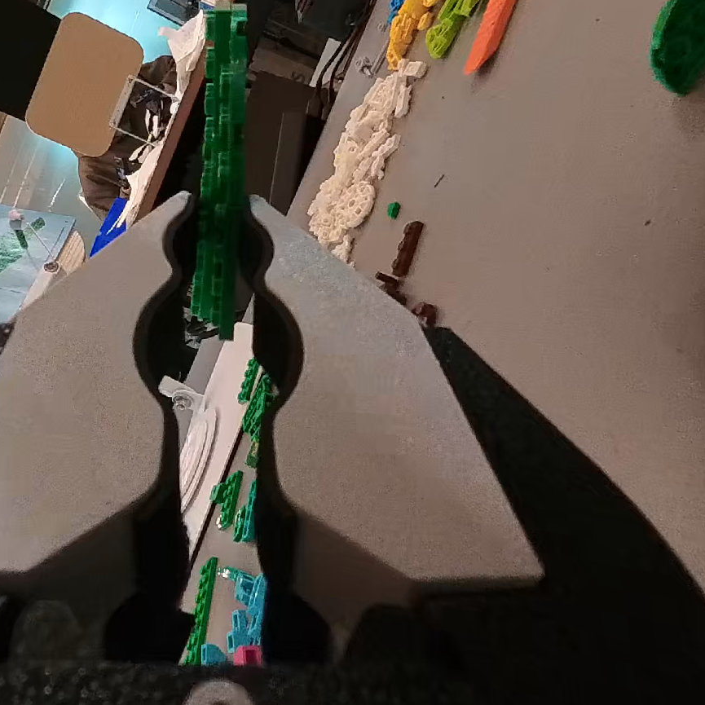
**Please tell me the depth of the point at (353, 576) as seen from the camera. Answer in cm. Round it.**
7cm.

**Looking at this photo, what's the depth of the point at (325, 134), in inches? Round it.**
21in.

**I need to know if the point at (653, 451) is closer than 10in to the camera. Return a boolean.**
True

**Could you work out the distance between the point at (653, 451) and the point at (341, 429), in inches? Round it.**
3in.

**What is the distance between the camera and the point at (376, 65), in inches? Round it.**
18in.

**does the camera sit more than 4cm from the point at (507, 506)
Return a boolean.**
True

